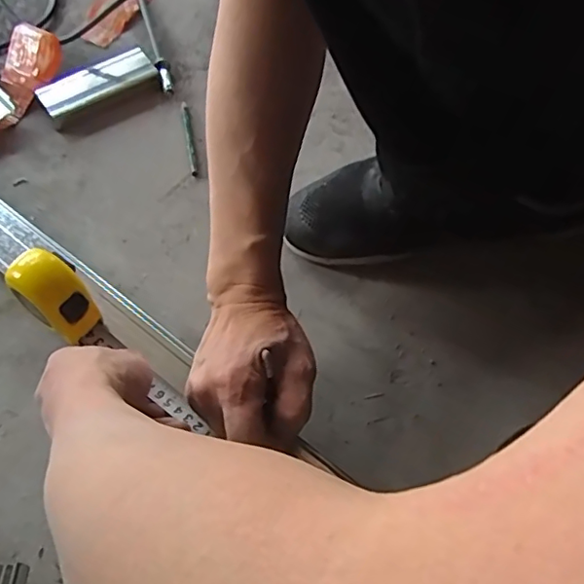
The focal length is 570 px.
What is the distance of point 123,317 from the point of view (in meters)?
0.439

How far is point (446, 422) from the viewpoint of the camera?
46.2 centimetres

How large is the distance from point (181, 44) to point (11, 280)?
1.258 feet

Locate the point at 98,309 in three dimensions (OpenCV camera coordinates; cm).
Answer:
(-15.2, 1.4, 42.7)

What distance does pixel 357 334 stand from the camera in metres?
0.499

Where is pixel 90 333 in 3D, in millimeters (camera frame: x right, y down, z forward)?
(-164, 34, 439)

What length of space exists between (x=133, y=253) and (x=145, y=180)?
88mm

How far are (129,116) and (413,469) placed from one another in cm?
45.3

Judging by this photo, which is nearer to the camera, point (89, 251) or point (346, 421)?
point (346, 421)

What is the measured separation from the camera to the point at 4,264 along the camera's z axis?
47.6 centimetres

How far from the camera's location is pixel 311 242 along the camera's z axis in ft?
1.659

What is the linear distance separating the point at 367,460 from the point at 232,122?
0.272 m

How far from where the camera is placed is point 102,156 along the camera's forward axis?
57.5 cm

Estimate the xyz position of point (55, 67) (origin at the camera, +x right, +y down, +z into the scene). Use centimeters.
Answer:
(-26.7, -25.1, 62.7)

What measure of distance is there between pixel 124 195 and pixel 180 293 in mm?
129

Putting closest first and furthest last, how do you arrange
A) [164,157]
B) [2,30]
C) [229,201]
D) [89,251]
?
1. [229,201]
2. [89,251]
3. [164,157]
4. [2,30]

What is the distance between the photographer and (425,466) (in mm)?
443

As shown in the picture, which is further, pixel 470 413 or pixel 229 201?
pixel 470 413

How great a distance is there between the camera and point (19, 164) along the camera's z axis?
1.834ft

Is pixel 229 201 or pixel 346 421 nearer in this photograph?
pixel 229 201

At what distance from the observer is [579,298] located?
0.508 meters

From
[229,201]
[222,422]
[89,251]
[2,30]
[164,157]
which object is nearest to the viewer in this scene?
[222,422]

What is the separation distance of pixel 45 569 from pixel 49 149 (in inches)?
15.97
